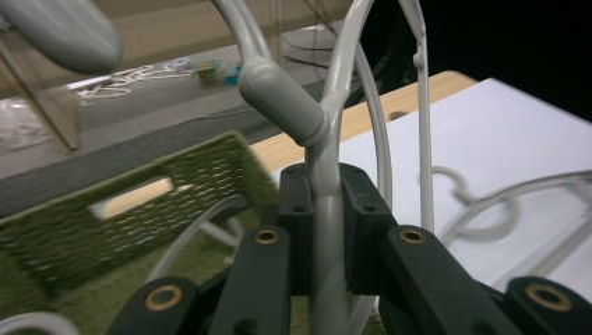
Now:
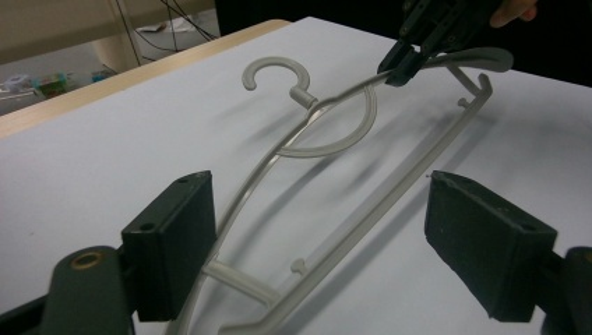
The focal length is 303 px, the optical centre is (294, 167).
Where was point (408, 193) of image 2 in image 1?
out of view
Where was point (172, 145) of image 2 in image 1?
[400, 205]
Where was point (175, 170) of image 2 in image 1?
hidden
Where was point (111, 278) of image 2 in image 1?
on the gripper
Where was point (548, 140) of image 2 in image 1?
out of view
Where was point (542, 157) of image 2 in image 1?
out of view
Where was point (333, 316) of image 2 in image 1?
out of view
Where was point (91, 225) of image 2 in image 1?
hidden
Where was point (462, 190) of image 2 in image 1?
on the gripper
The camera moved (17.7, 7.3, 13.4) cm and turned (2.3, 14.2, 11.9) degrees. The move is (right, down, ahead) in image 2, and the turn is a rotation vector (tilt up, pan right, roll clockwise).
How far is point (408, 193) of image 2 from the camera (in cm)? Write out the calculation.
Same point in image 1: out of view, so can't triangulate
Estimated depth ≈ 27.1 cm
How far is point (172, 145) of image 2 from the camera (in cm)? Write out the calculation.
Same point in image 1: (400, 205)
Lens distortion: small
Corrected for the turn = (400, 205) rotated by (-2.3, -14.2, -11.9) degrees = (328, 201)
Parallax in x = 328 - 172 = 156 px
Pixels from centre = 328 - 294 = 34 px
Depth = (focal length × move right - pixels from centre × move ahead) / parallax = (303 × 17.7 - 34 × 13.4) / 156 = (5363.1 - 455.6) / 156 = 4907.5 / 156 = 31.5 cm
